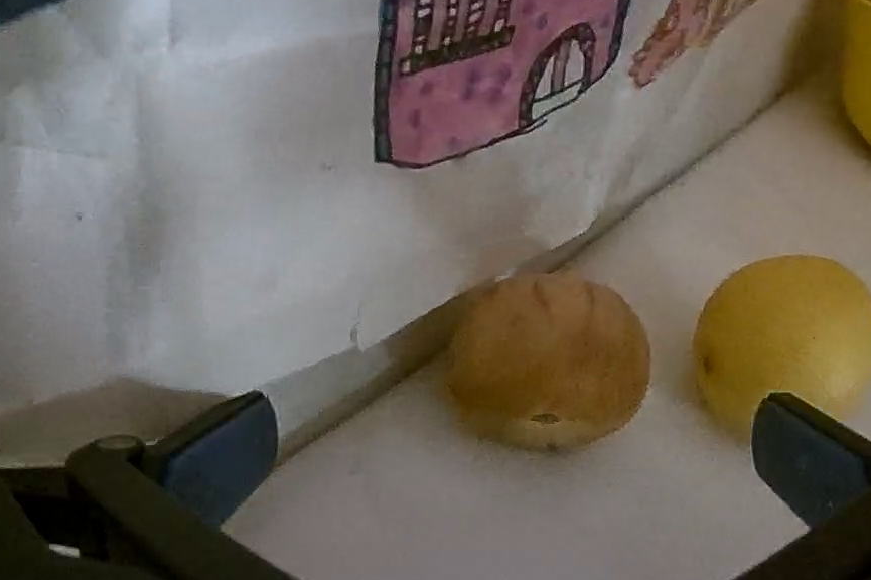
> Drawing a vertical divider line midway between the round yellow lemon-like fruit at pixel (796, 325) and the round tan-brown fruit at pixel (550, 352), which side of it is the round yellow lemon-like fruit at pixel (796, 325) on, left or right?
right
> Would pushing the round tan-brown fruit at pixel (550, 352) toward the round yellow lemon-like fruit at pixel (796, 325) send it rightward in this image?
yes
